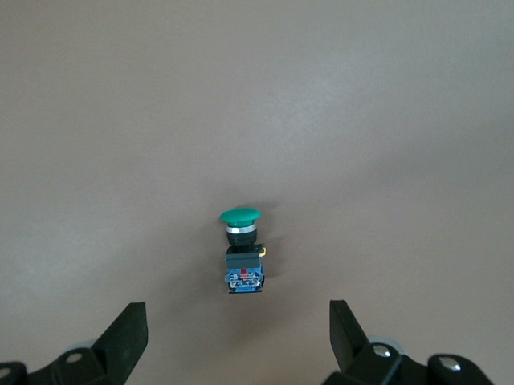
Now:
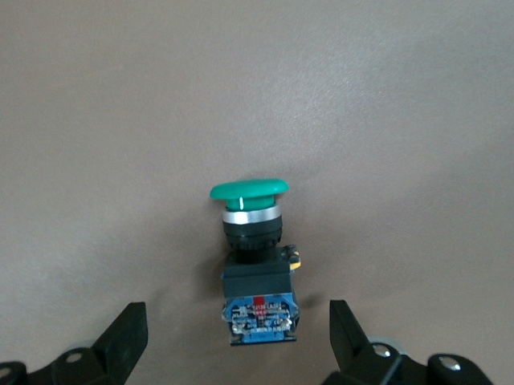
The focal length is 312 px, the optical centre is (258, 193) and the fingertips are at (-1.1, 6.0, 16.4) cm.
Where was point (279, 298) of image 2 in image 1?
[253, 270]
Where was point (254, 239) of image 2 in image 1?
[241, 241]
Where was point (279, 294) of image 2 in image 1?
[254, 268]
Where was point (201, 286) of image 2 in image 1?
[213, 264]
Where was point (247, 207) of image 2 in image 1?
[239, 225]
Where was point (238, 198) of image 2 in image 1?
[234, 222]
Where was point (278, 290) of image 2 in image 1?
[253, 266]
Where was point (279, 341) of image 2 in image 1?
[253, 291]
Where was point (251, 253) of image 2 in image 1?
[240, 248]
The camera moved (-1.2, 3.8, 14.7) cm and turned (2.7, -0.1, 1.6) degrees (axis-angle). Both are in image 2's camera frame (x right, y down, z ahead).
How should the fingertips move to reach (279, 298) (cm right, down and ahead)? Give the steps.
Same point in image 1: (253, 270)
Lens distortion: small
With the camera's turn undone = (253, 270) rotated by (-2.7, 0.1, -1.6) degrees = (256, 286)
Shift in x = 256 - 279 = -23 px
Pixels from centre = 256 - 258 = -2 px
Depth = (focal length * move right - pixels from centre * move ahead) / shift = (312 * (-1.2) - (-2) * 14.7) / (-23) = (-374.4 - (-29.4)) / (-23) = -345 / (-23) = 15.0 cm
Right of the camera = (x - centre x) * depth / focal length = (279 - 258) * 15.0 / 312 = 1.0 cm
Down from the camera = (y - centre y) * depth / focal length = (298 - 193) * 15.0 / 312 = 5.0 cm
Offset = (right, down, depth) - fingertips = (1.0, 5.0, 15.0) - (-1.1, 6.0, 16.4) = (2.1, -1.0, -1.4) cm
Is that point where the fingertips would close? maybe
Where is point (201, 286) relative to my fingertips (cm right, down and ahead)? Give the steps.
Same point in image 1: (213, 264)
Lens distortion: small
With the camera's turn undone = (213, 264) rotated by (-2.7, 0.1, -1.6) degrees = (215, 281)
Shift in x = 215 - 201 = 14 px
Pixels from centre = 215 - 258 = -43 px
Depth = (focal length * move right - pixels from centre * move ahead) / shift = (312 * (-1.2) - (-43) * 14.7) / 14 = (-374.4 - (-632.1)) / 14 = 257.7 / 14 = 18.4 cm
Right of the camera = (x - centre x) * depth / focal length = (201 - 258) * 18.4 / 312 = -3.4 cm
Down from the camera = (y - centre y) * depth / focal length = (286 - 193) * 18.4 / 312 = 5.5 cm
Offset = (right, down, depth) - fingertips = (-3.4, 5.5, 18.4) - (-1.1, 6.0, 16.4) = (-2.3, -0.5, 2.0) cm
Is that point where the fingertips would close? no
